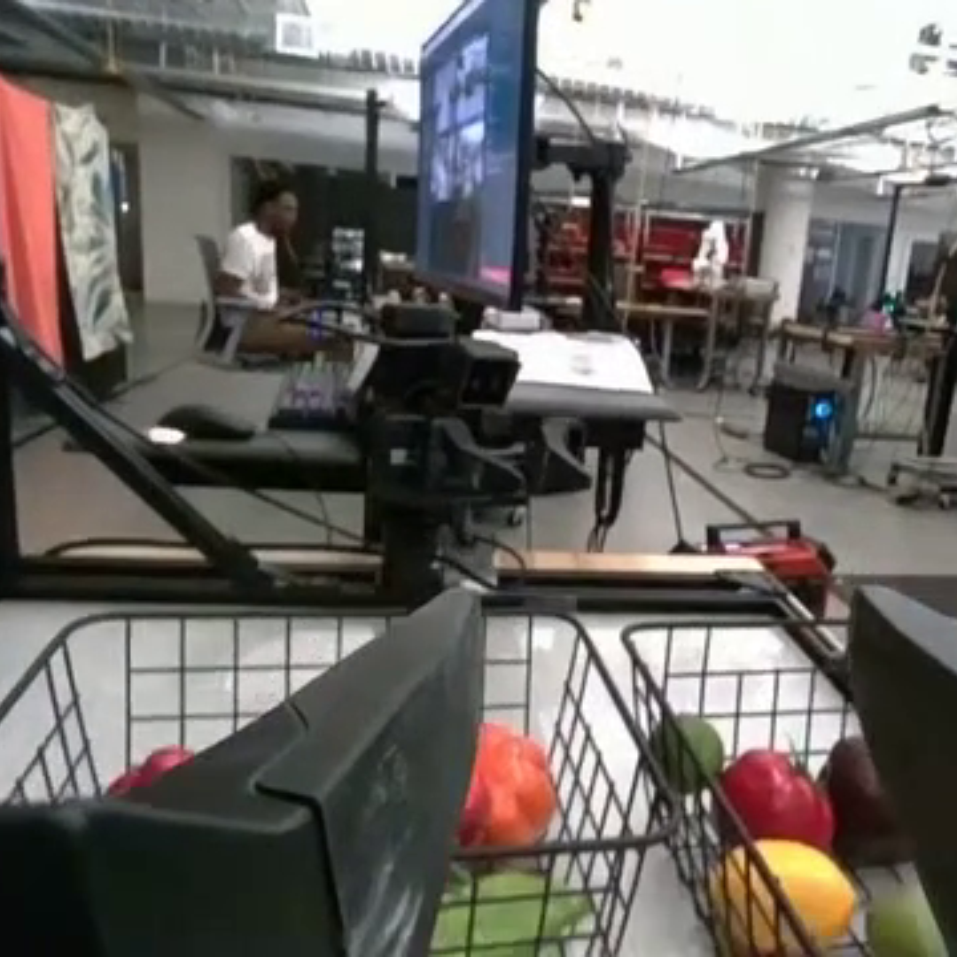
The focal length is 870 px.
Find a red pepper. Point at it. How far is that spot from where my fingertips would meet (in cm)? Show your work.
Where the fingertips would meet: at (674, 630), depth ≈ 10.9 cm
Red pepper: at (774, 796), depth ≈ 48.4 cm
Forward = object depth - fingertip depth = 48.4 - 10.9 = 37.5 cm
Right of the fingertips ≈ 9.3 cm
Down from the fingertips ≈ 15.7 cm
Straight-line distance = sqrt(forward^2 + right^2 + down^2) = sqrt(37.5^2 + 9.3^2 + 15.7^2) = 41.7 cm
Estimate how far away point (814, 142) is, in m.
5.829
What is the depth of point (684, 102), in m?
5.686
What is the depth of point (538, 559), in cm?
99.8
